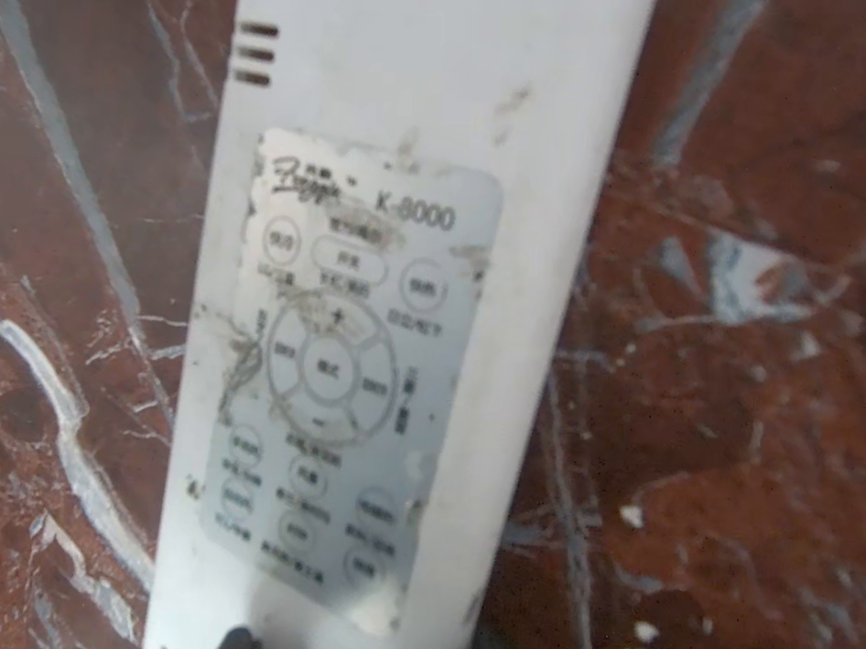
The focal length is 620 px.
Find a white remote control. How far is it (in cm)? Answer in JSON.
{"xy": [434, 53], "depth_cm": 7.3}
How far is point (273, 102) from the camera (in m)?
0.084
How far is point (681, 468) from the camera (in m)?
0.082
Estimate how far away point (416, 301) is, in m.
0.077
